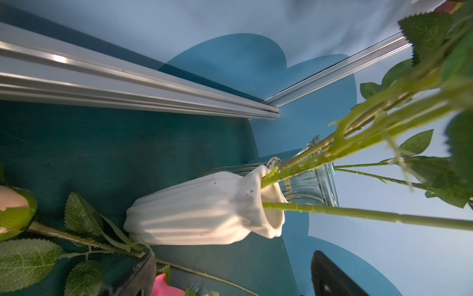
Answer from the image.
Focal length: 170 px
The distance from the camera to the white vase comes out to 5.3 in.
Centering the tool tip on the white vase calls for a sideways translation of 0.8 in to the left.
